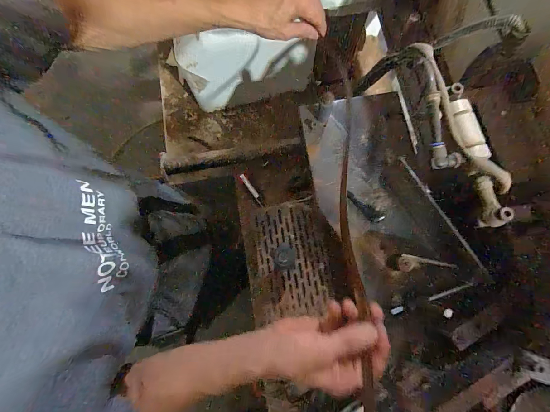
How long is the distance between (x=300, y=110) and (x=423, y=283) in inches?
23.00

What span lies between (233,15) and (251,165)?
16.45 inches

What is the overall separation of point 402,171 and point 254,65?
465mm

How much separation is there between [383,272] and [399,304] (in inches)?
2.01

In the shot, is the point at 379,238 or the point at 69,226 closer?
the point at 69,226

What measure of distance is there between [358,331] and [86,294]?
0.891 ft

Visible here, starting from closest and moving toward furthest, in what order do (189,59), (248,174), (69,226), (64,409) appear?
(64,409) → (69,226) → (189,59) → (248,174)

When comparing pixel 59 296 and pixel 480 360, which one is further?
pixel 480 360

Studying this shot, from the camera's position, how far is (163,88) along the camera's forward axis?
88.0 centimetres

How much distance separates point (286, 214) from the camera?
517 mm

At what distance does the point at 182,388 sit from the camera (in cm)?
31.4

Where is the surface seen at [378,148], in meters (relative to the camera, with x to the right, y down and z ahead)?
(0.183, -0.102, 0.470)

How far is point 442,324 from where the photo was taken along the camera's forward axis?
0.38m

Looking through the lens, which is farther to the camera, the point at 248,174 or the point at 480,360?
the point at 248,174

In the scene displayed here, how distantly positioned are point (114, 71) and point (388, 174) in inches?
60.97

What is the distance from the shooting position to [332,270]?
1.566 feet

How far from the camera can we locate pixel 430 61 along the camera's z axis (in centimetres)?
36.1

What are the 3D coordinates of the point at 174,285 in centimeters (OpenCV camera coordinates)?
(-17.0, 13.6, 44.9)

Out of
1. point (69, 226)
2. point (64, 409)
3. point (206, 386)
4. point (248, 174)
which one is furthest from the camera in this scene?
point (248, 174)

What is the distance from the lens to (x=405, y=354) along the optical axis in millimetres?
389

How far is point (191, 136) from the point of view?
0.84m

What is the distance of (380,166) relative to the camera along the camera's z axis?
18.27 inches

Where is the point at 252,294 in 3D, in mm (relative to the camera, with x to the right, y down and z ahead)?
(-41, 161, 483)
